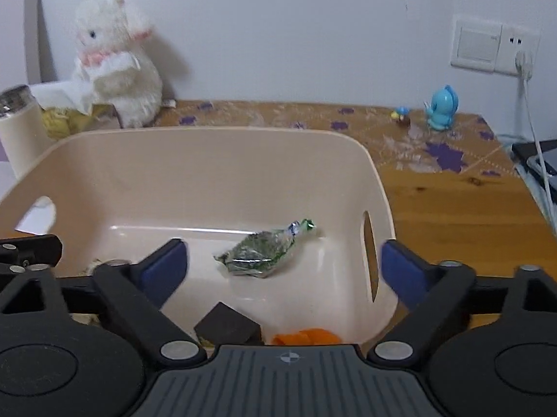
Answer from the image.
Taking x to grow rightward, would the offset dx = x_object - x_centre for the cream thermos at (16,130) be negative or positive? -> negative
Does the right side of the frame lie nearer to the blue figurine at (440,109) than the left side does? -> yes
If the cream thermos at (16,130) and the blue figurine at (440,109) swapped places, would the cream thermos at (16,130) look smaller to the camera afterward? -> yes
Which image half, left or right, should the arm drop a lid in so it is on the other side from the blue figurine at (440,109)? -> left
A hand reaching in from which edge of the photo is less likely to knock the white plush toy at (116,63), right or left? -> right
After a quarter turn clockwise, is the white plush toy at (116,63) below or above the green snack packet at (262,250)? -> above
